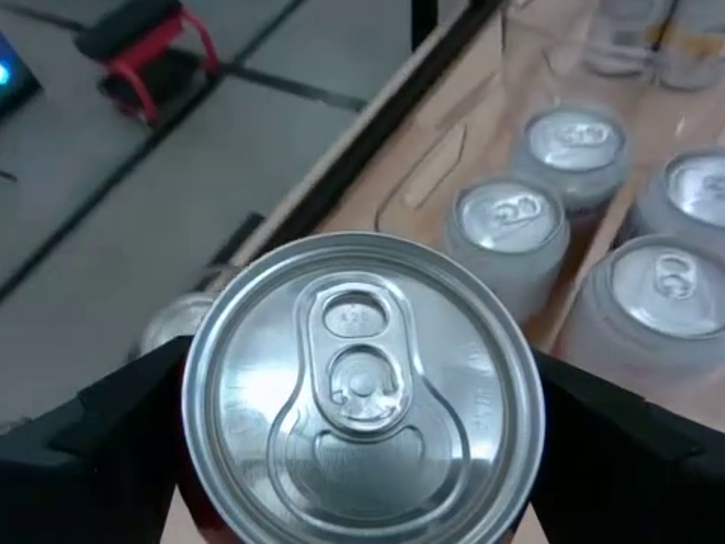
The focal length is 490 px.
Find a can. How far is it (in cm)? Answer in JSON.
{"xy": [366, 420], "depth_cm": 7.8}
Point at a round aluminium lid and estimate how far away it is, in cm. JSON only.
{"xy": [722, 183], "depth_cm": 24.0}
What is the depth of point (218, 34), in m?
2.286
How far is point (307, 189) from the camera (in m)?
0.450
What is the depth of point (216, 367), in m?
0.083
